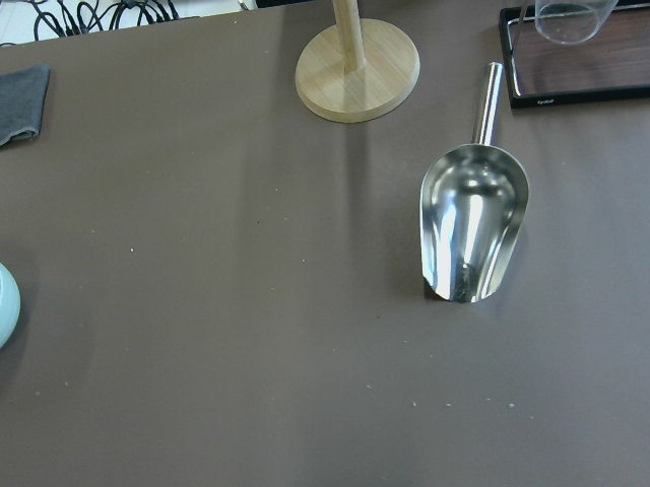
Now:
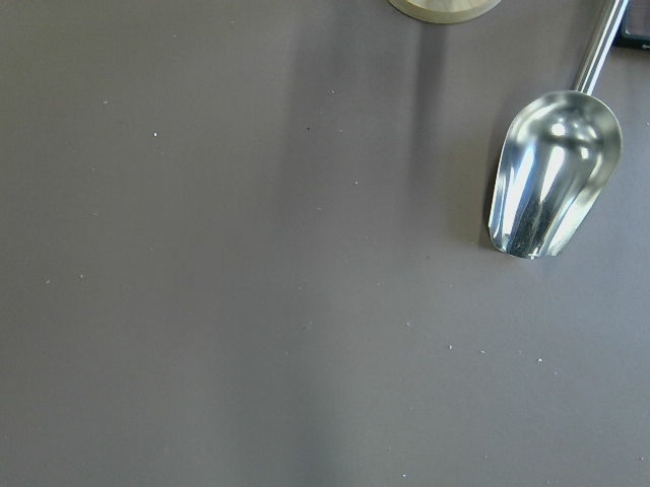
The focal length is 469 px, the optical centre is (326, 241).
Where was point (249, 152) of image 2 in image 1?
[209, 251]
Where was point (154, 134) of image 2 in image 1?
[131, 249]
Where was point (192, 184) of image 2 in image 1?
[162, 286]
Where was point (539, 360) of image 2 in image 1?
[511, 405]
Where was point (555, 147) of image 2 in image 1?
[472, 196]
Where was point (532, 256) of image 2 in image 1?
[476, 298]
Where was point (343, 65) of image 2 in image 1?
[284, 168]
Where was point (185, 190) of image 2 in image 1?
[156, 292]
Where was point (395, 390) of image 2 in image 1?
[364, 459]
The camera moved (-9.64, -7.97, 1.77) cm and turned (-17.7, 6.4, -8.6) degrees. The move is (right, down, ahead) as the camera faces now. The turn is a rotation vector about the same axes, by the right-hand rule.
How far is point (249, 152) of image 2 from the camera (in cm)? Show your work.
In image 1: (209, 251)
Lens distortion: small
Without the rotation = (209, 251) rotated by (17.7, -6.4, 8.6) degrees = (155, 76)
Parallax in x = 155 - 249 = -94 px
Pixels from centre = 155 - 326 = -171 px
Depth = (focal length * move right - pixels from centre * move ahead) / parallax = (469 * (-9.64) - (-171) * 1.77) / (-94) = (-4521.16 - (-302.67)) / (-94) = -4218.49 / (-94) = 44.9 cm
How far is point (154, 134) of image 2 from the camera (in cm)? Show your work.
In image 1: (131, 249)
Lens distortion: small
Without the rotation = (131, 249) rotated by (17.7, -6.4, 8.6) degrees = (66, 59)
Parallax in x = 66 - 154 = -88 px
Pixels from centre = 66 - 326 = -260 px
Depth = (focal length * move right - pixels from centre * move ahead) / parallax = (469 * (-9.64) - (-260) * 1.77) / (-88) = (-4521.16 - (-460.2)) / (-88) = -4060.96 / (-88) = 46.1 cm
